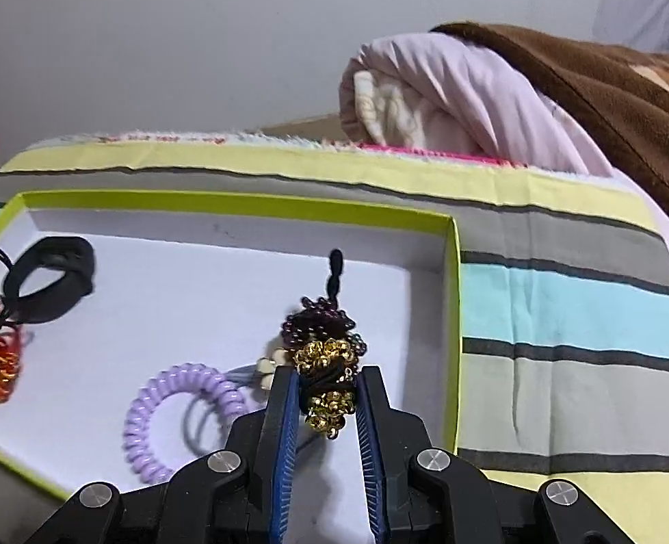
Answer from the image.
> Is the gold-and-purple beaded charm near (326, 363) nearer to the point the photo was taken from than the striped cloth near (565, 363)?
yes
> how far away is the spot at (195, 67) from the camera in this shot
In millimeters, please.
around 1035 millimeters
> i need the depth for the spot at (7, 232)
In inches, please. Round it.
around 9 inches
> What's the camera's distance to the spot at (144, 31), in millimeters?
around 917 millimeters
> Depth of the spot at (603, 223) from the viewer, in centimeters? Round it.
around 22 centimeters
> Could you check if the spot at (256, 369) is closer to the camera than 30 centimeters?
yes
